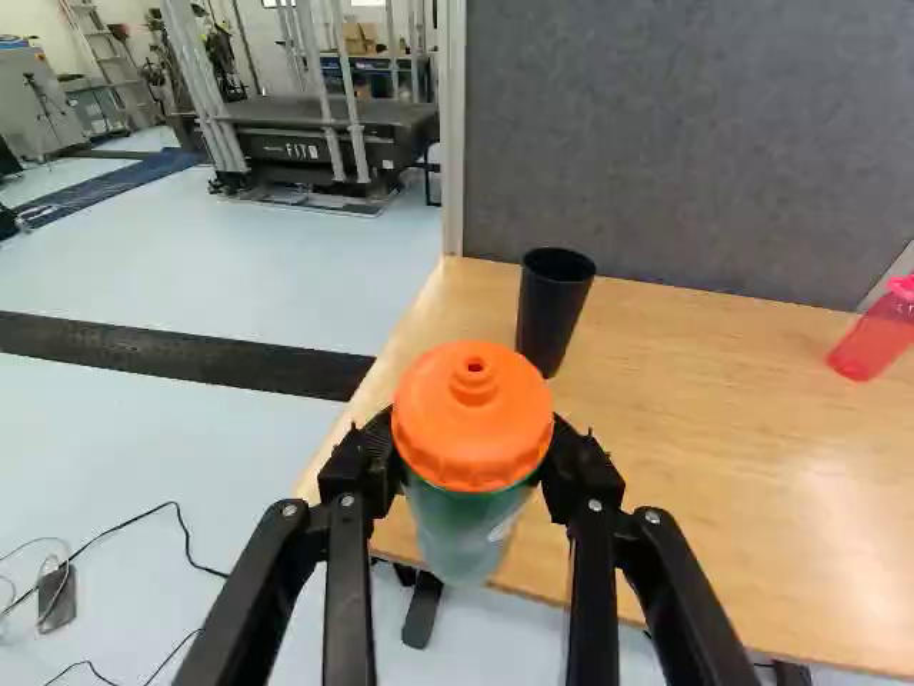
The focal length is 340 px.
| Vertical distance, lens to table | 0.374 m |
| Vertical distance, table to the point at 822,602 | 0.000 m |
